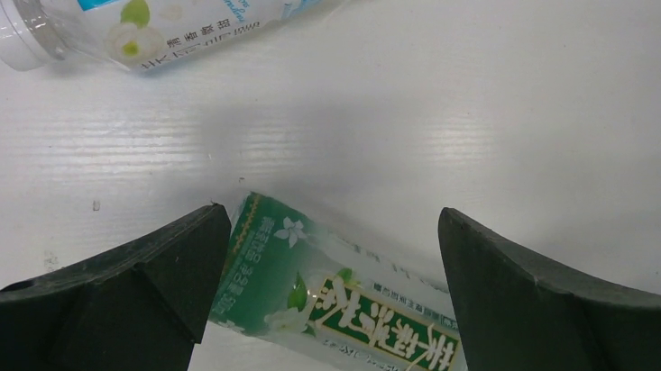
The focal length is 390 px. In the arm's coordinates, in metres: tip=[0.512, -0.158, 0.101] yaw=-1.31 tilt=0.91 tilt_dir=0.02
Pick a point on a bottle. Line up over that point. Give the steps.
Bottle: at (133, 7)
Where the gripper would land: (294, 195)
Error right in the image ≈ -0.074 m
Error up in the image ≈ 0.080 m
Image right, in the arm's axes = (cos(yaw), sin(yaw)) = (cos(-1.31), sin(-1.31)) = (0.258, -0.966)
Image up, in the arm's axes = (-sin(yaw), cos(yaw)) = (0.966, 0.258)
Move = error right × image right + error up × image up = -0.074 × (0.258, -0.966) + 0.080 × (0.966, 0.258) = (0.058, 0.092) m
New position = tip + move = (0.512, -0.158) + (0.058, 0.092) = (0.570, -0.066) m
Length of the move = √(0.058² + 0.092²) = 0.109 m
Lined up before the move (within 0.02 m)? 0.109 ≥ 0.02, so no
